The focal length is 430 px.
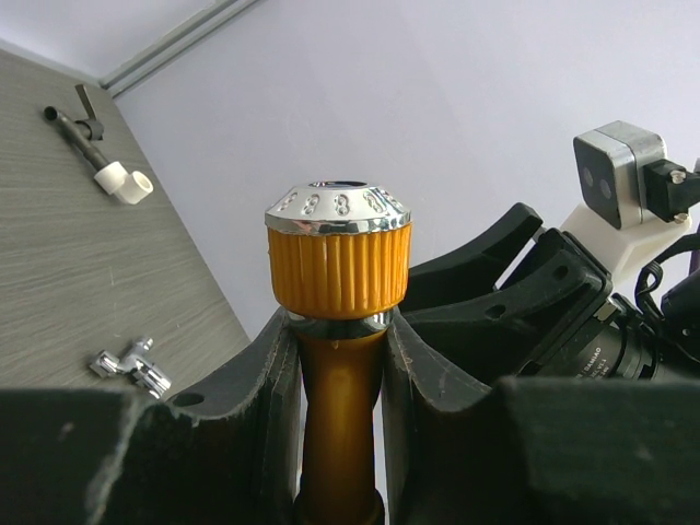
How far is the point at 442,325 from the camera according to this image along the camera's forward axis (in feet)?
0.676

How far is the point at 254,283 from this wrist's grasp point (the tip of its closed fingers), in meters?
0.646

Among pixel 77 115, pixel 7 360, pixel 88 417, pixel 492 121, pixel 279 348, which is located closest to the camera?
pixel 88 417

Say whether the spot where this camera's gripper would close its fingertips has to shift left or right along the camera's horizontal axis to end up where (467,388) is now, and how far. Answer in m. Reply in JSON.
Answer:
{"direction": "right", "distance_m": 0.025}

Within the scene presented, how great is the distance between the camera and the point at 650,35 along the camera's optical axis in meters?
0.662

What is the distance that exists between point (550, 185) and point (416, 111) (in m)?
0.253

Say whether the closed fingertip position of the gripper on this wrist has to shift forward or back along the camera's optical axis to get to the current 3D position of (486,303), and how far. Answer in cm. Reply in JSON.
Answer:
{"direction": "forward", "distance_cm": 5.6}

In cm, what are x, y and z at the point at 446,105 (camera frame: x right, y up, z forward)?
(15.7, 26.2, 70.4)

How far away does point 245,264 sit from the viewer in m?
0.770

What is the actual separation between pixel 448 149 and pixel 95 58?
1.940 ft

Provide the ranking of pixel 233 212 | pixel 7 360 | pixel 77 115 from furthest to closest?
1. pixel 233 212
2. pixel 77 115
3. pixel 7 360

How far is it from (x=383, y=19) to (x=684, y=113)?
50.0 cm

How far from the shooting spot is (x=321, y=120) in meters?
0.729

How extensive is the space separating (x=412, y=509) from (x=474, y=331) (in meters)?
0.138

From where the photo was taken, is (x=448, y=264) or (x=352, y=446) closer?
(x=352, y=446)

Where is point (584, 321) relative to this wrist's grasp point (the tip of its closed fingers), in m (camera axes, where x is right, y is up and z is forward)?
(0.107, -0.007, 0.041)

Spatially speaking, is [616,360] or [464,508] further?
[616,360]

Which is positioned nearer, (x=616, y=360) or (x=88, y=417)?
(x=88, y=417)

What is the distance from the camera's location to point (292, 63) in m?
0.724

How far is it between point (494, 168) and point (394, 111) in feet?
0.632

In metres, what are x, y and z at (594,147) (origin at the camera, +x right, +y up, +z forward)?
(0.112, 0.054, 0.196)

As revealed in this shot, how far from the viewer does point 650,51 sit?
664 mm

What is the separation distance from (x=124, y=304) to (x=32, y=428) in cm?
53.1

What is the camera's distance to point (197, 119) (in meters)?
0.751

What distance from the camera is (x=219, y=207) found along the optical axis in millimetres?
763

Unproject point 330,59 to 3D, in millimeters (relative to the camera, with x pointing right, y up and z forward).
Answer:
(-34, 344, 717)

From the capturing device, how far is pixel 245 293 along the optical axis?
0.773 meters
